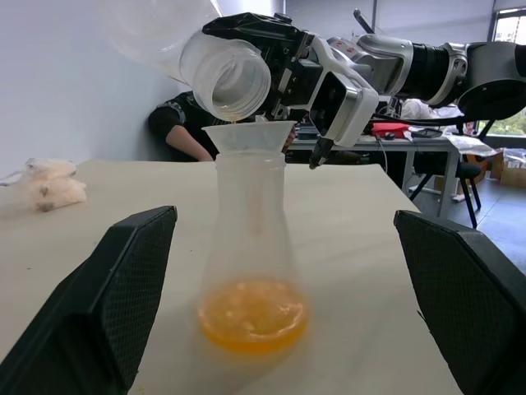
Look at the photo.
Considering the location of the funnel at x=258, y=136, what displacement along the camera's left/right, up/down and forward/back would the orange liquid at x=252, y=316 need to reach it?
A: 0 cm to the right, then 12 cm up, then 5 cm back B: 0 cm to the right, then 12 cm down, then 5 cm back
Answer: A: 0 cm to the right, then 12 cm up, then 5 cm back
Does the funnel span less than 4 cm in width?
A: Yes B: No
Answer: A: Yes
